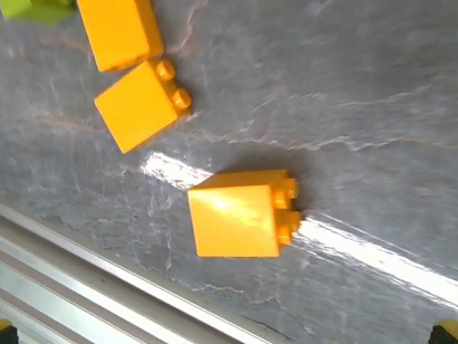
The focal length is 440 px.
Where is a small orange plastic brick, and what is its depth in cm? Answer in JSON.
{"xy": [115, 5], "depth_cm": 20.5}
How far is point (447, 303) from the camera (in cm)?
19.3
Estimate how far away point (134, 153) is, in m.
0.238
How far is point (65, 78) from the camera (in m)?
0.244
